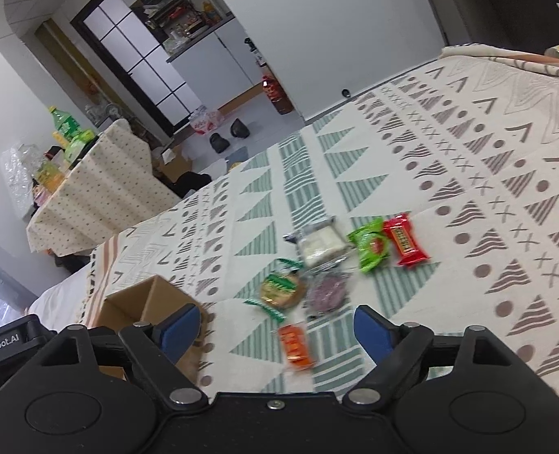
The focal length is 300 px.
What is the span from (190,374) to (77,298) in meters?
0.665

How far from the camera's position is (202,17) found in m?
2.333

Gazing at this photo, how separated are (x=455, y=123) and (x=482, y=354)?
0.411 metres

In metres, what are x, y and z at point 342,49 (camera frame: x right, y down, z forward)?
(0.322, -0.900, 1.329)

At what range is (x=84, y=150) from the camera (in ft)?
2.732

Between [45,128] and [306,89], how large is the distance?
5.105ft

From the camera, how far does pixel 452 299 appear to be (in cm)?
23.8

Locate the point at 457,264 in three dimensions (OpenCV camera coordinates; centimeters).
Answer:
(17.3, 3.6, 25.7)

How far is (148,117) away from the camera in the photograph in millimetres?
3078

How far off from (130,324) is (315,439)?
0.468 meters

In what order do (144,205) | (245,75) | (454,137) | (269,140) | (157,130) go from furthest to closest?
(157,130) > (245,75) > (269,140) > (144,205) > (454,137)

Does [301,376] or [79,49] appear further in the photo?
[79,49]

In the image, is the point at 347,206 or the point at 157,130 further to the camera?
the point at 157,130

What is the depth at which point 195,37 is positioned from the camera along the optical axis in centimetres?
223.5

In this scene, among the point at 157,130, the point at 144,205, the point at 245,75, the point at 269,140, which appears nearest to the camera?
the point at 144,205

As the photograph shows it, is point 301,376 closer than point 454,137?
Yes

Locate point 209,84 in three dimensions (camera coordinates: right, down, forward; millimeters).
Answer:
(-626, -1297, 2488)

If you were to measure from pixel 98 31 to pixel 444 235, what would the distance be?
3.611 metres

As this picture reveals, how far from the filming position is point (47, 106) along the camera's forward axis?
4.235 ft

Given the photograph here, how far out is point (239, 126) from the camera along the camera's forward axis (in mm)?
1982

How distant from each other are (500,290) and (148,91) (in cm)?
351.2

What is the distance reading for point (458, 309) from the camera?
228mm

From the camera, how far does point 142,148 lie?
3.340ft
